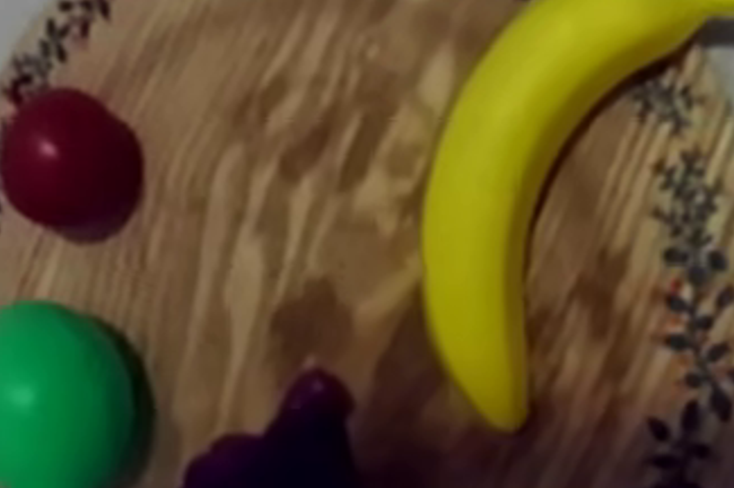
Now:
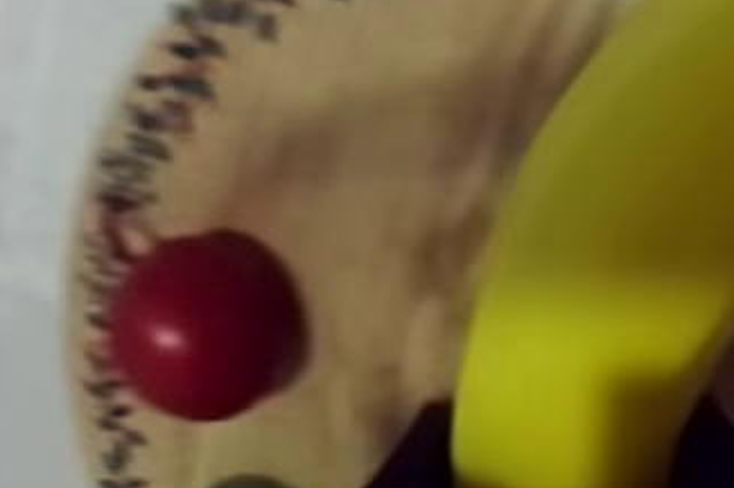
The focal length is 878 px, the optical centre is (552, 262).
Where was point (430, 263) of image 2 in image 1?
[239, 120]
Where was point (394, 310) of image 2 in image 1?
[209, 159]
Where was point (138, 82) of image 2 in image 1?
[59, 4]
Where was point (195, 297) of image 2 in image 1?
[76, 108]
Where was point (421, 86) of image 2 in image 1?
[252, 5]
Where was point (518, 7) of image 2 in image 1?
out of view
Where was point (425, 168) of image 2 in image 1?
[247, 59]
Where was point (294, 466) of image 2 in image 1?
[114, 288]
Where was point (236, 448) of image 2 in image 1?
[70, 278]
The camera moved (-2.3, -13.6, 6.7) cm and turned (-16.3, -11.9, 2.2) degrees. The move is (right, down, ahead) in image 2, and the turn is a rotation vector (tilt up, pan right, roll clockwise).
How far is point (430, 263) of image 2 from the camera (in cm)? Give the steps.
Same point in image 1: (239, 120)
Lens distortion: too large to triangulate
Estimated depth: about 23.3 cm
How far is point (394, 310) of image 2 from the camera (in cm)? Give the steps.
Same point in image 1: (209, 159)
Lens distortion: too large to triangulate
Estimated depth: about 23.9 cm
